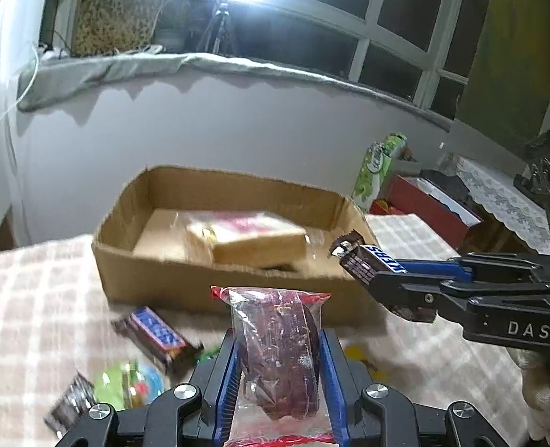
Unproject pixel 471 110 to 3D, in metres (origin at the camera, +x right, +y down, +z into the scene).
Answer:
(0.837, -0.523, 0.980)

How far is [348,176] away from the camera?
3.312 ft

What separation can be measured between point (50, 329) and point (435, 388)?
1.172 feet

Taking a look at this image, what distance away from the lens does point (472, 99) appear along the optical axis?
946 mm

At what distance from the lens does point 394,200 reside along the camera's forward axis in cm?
94.9

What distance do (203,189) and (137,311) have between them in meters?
0.186

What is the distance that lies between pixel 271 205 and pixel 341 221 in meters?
0.093

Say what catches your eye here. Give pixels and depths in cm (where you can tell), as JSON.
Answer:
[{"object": "green-and-blue sweet wrapper", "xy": [128, 384], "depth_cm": 15.4}, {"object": "green bag", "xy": [378, 170], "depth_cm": 94.8}, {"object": "red box", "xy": [422, 203], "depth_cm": 85.9}, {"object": "clear red-edged packet", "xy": [275, 353]}]

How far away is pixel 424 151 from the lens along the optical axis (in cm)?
110.9

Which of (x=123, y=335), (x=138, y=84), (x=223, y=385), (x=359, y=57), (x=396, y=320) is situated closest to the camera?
(x=223, y=385)

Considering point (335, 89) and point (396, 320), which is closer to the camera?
point (396, 320)

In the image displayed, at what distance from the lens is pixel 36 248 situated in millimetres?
252

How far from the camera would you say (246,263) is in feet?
0.807

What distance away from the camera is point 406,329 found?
10.71 inches

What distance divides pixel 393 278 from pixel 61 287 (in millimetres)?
288

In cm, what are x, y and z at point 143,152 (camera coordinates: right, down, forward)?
(-32.3, -18.4, 65.2)

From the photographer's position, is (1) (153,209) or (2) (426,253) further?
(2) (426,253)

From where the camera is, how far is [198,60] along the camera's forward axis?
23.01 inches
